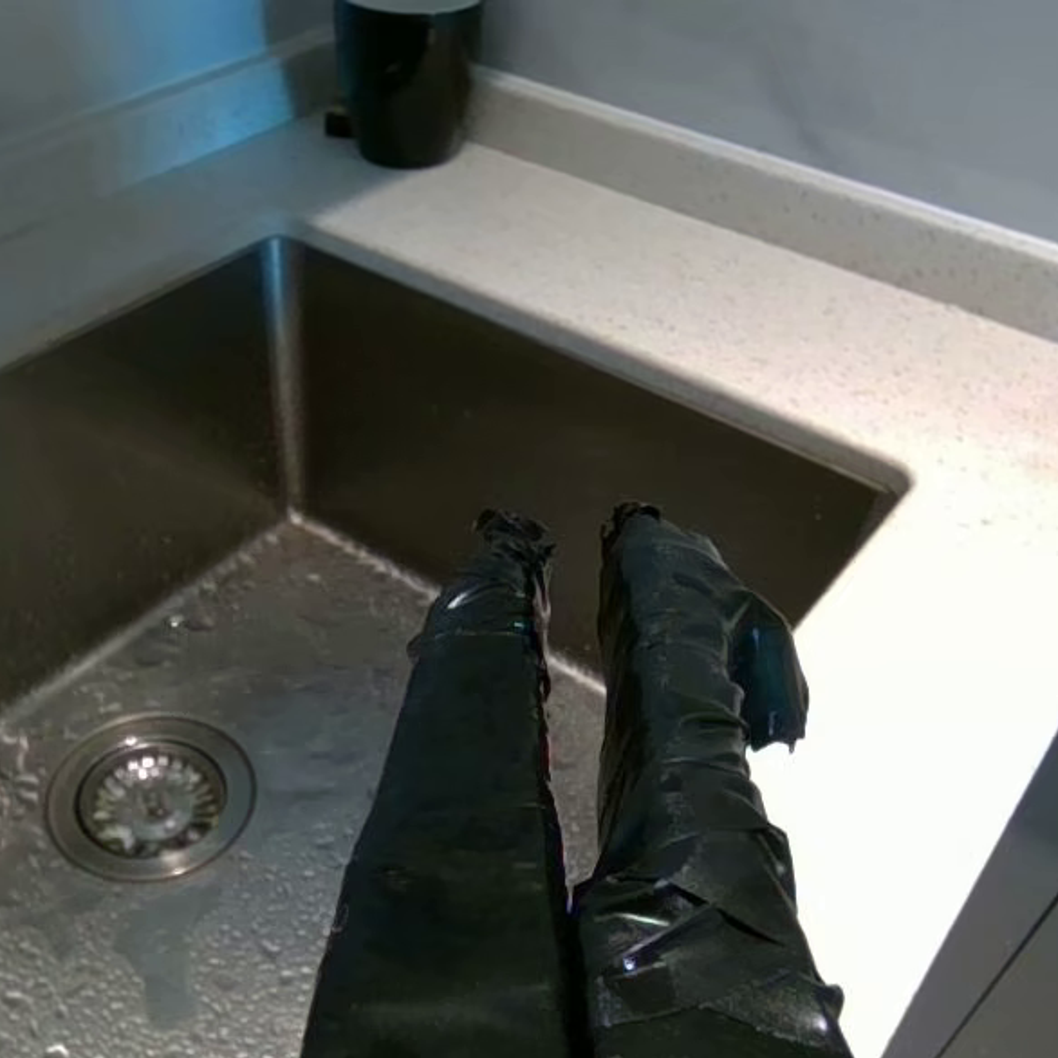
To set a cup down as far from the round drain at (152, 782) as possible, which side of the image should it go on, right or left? right
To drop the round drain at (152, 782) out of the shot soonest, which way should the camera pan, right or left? right
